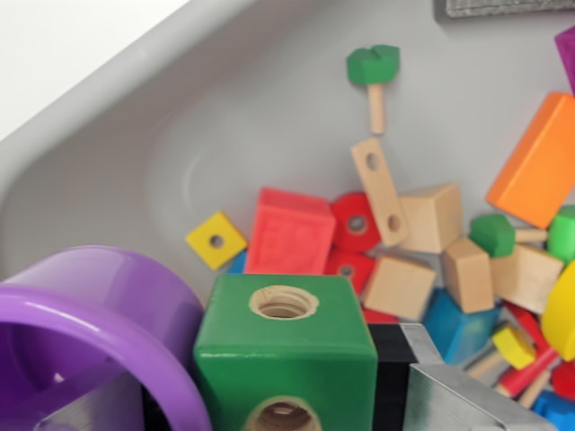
[request] Which sits further from the lens, the surface at (341, 28) or the surface at (112, 71)?
[reply] the surface at (341, 28)
[request] At what distance from the camera does the surface at (225, 186) appear, in centimeters? Round it.
[reply] 35cm
[request] Distance from the surface at (537, 312) to the surface at (457, 15), in centimeters? Round it.
[reply] 23cm
[request] Please tell me the depth of the surface at (457, 15) as seen from the camera. Give it in centimeters. Round it.
[reply] 31cm
[request] Estimate the camera's range to the surface at (182, 197). Give it in centimeters. Round it.
[reply] 35cm
